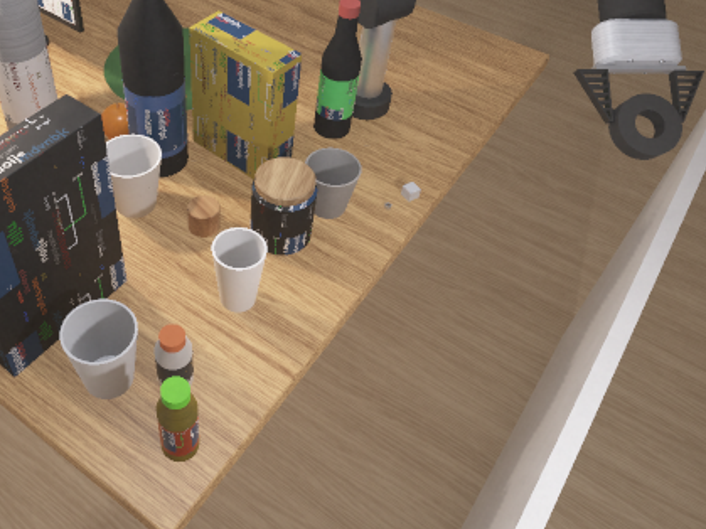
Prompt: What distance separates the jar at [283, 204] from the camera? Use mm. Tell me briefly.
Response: Looks like 920 mm.

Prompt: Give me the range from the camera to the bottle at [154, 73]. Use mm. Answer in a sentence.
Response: It's 914 mm away.

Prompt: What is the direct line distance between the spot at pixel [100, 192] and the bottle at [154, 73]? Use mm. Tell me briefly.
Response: About 219 mm apart.

